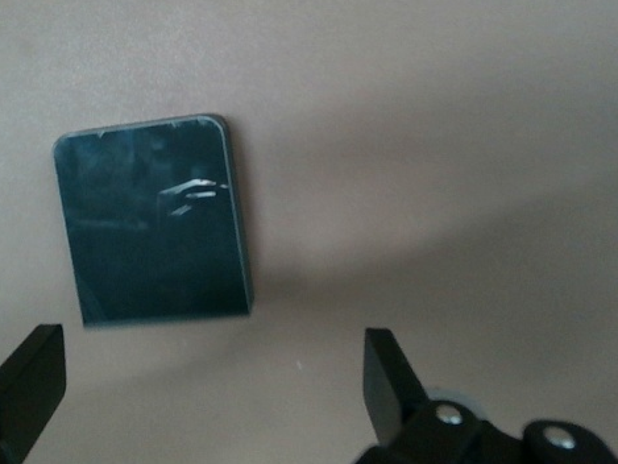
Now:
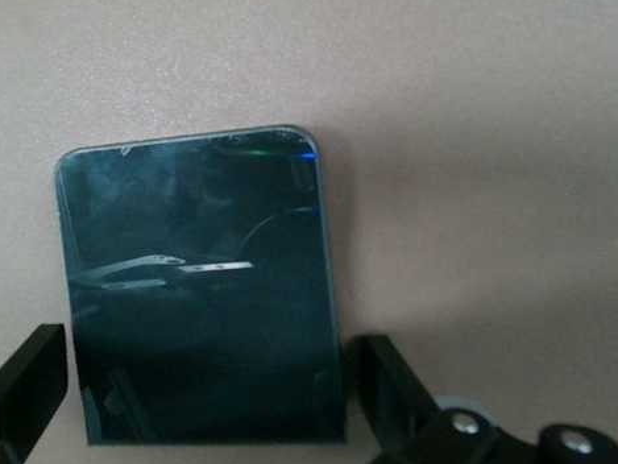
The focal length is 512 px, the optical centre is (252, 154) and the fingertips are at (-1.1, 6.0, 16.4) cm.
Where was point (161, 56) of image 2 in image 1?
[121, 67]
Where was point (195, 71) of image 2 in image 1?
[145, 78]
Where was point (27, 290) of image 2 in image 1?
[34, 232]
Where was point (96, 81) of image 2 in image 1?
[77, 85]
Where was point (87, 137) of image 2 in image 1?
[72, 124]
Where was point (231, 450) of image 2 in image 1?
[179, 325]
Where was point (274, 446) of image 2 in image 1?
[206, 323]
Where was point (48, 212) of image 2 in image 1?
[48, 177]
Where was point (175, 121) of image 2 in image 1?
[133, 112]
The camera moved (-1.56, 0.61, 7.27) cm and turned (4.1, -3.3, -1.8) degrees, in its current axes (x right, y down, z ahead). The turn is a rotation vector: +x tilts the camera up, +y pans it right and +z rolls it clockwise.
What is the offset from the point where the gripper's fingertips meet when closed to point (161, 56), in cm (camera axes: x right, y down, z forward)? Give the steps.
Match in image 1: (121, 67)
Lens distortion: small
Corrected for the turn = (121, 67) rotated by (-4.1, 3.3, 1.8) degrees = (155, 102)
Disparity in y = 102 - 56 = 46 px
Pixels from centre = 102 - 154 = -52 px
Depth = (focal length * move down - pixels from centre * move ahead) / disparity = (512 * 0.61 - (-52) * 7.27) / 46 = (312.32 - (-378.04)) / 46 = 690.36 / 46 = 15.0 cm
Right of the camera = (x - centre x) * depth / focal length = (161 - 252) * 15.0 / 512 = -2.7 cm
Down from the camera = (y - centre y) * depth / focal length = (56 - 154) * 15.0 / 512 = -2.9 cm
Offset = (right, down, depth) - fingertips = (-2.7, -2.9, 15.0) - (-1.1, 6.0, 16.4) = (-1.6, -8.9, -1.4) cm
If I closed now, would that point be between the fingertips? no
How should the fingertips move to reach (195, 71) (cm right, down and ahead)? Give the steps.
Match in image 1: (145, 78)
Lens distortion: small
Corrected for the turn = (145, 78) rotated by (-4.1, 3.3, 1.8) degrees = (178, 113)
Disparity in y = 113 - 71 = 42 px
Pixels from centre = 113 - 154 = -41 px
Depth = (focal length * move down - pixels from centre * move ahead) / disparity = (512 * 0.61 - (-41) * 7.27) / 42 = (312.32 - (-298.07)) / 42 = 610.39 / 42 = 14.5 cm
Right of the camera = (x - centre x) * depth / focal length = (195 - 252) * 14.5 / 512 = -1.6 cm
Down from the camera = (y - centre y) * depth / focal length = (71 - 154) * 14.5 / 512 = -2.4 cm
Offset = (right, down, depth) - fingertips = (-1.6, -2.4, 14.5) - (-1.1, 6.0, 16.4) = (-0.5, -8.4, -1.9) cm
If I closed now, would that point be between the fingertips? no
